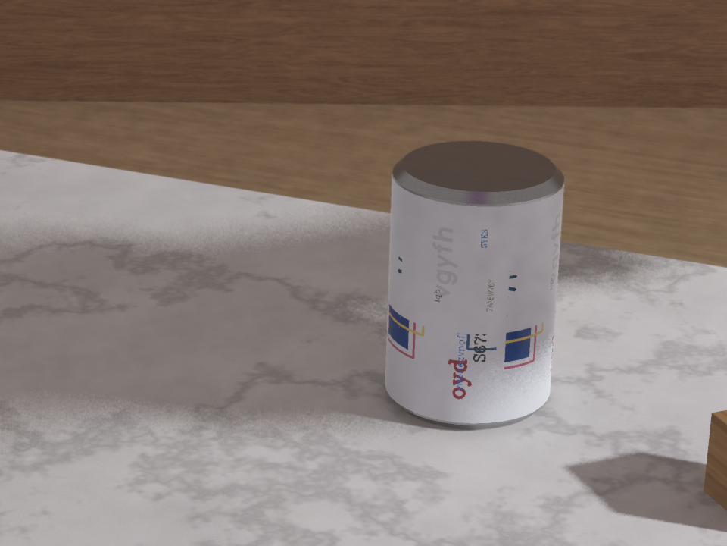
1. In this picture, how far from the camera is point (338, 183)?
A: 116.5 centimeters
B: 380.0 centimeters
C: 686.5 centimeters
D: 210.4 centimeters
B
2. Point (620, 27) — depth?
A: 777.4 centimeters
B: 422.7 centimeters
B
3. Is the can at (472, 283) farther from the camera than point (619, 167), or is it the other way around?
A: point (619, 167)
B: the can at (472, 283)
A
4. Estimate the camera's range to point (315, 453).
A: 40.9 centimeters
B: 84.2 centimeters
B
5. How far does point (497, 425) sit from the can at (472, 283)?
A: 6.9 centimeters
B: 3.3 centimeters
A
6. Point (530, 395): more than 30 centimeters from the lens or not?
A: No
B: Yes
B
